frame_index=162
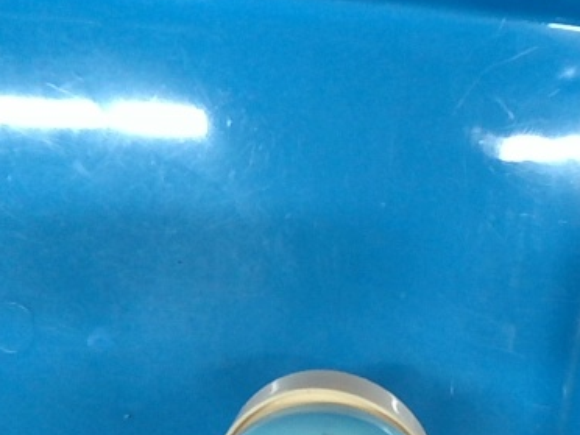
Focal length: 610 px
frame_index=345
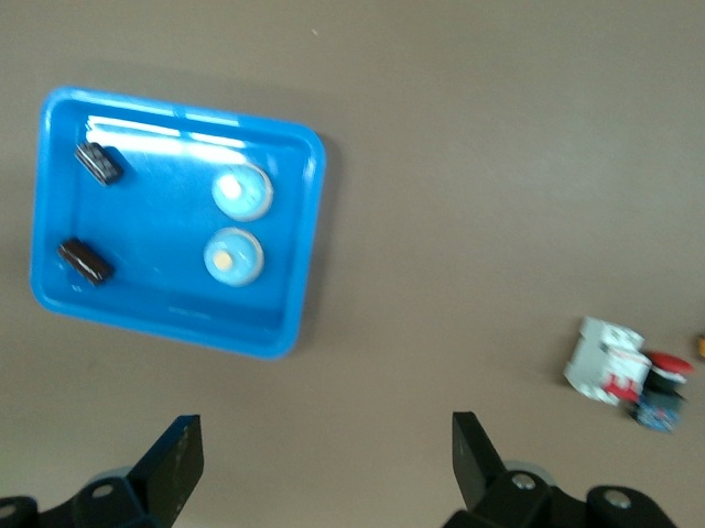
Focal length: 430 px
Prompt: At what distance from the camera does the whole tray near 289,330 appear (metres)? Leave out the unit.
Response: 0.474

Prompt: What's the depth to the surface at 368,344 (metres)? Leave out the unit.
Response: 0.500

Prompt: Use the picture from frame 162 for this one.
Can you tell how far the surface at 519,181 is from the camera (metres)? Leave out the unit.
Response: 0.162

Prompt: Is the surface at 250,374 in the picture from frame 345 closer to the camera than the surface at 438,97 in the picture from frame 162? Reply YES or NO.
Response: NO.

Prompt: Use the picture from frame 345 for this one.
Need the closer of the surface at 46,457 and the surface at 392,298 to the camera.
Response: surface at 392,298

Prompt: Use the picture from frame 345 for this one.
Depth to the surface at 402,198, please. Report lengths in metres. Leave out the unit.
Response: 0.473

